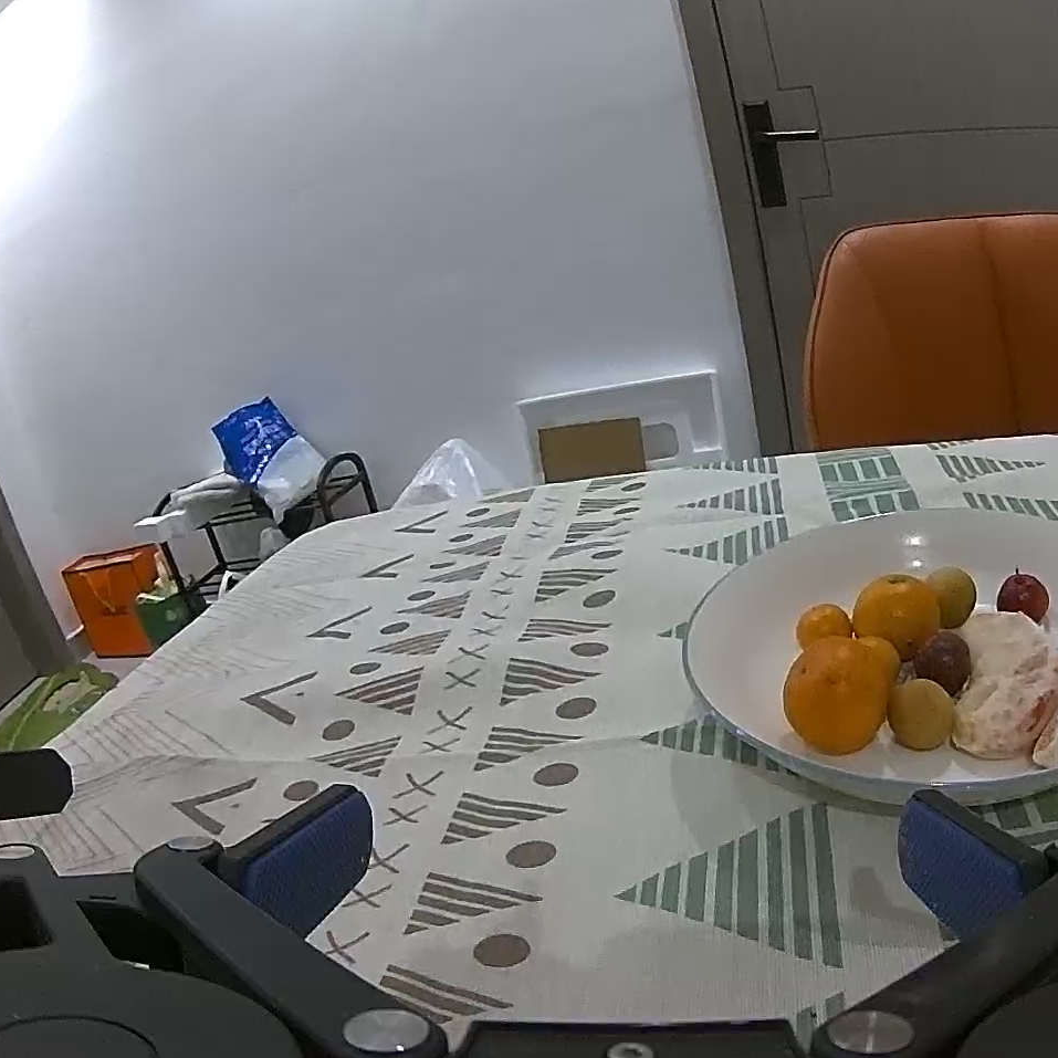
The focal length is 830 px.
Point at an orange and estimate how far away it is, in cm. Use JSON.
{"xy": [837, 692], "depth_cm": 29.1}
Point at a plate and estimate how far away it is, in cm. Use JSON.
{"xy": [739, 651], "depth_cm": 34.9}
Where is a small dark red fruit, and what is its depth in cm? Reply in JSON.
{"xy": [1022, 592], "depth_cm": 34.2}
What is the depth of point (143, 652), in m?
2.33
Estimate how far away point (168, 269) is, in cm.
186.5
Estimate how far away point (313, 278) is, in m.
1.83
